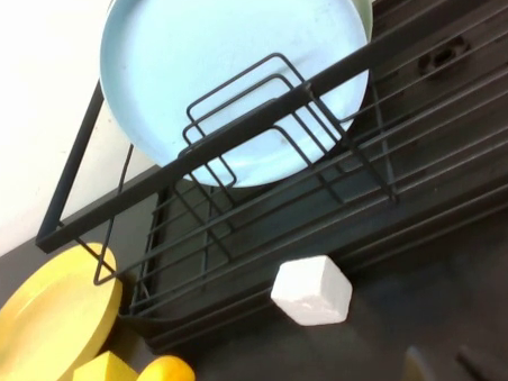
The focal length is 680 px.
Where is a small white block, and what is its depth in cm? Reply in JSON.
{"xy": [311, 289], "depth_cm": 39.7}
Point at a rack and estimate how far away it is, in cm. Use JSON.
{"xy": [436, 153], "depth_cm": 42.7}
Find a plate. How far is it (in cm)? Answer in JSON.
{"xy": [221, 1], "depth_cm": 46.5}
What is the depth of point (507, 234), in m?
0.37
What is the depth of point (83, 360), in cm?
53.3
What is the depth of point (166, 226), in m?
0.58
